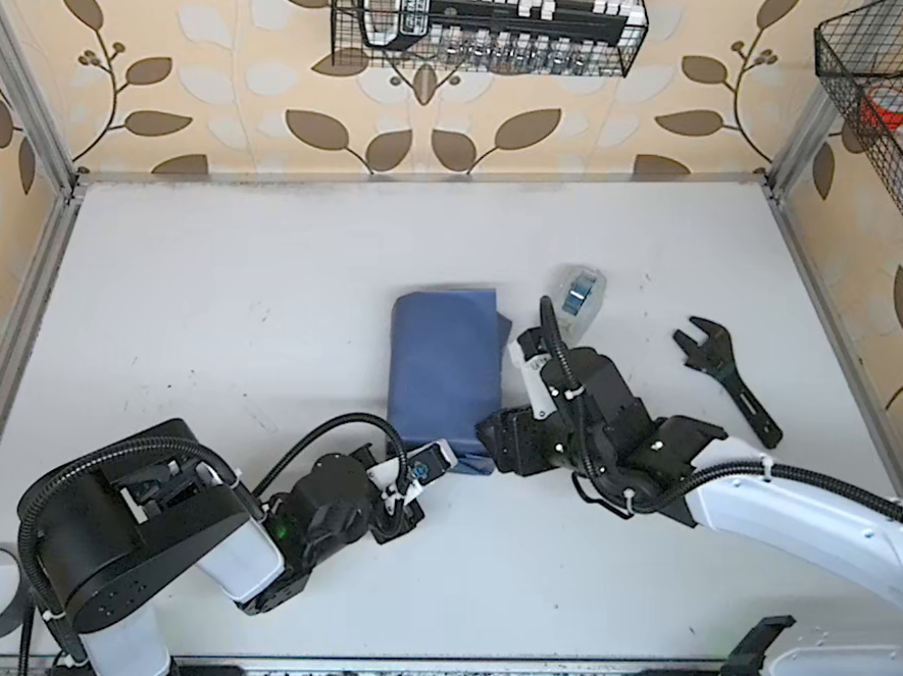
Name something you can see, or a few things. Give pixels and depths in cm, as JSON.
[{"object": "black adjustable wrench", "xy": [712, 356], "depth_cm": 100.7}]
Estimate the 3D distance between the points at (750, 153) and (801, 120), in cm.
8.7
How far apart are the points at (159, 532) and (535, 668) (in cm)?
50.1
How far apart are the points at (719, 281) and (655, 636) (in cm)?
51.0
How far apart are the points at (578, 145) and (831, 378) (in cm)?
48.9
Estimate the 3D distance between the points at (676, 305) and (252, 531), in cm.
72.1
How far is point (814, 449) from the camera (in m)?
0.93
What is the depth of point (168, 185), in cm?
122.7
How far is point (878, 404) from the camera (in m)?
1.03
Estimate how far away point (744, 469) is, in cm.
56.8
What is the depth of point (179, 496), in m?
0.55
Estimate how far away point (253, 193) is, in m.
1.22
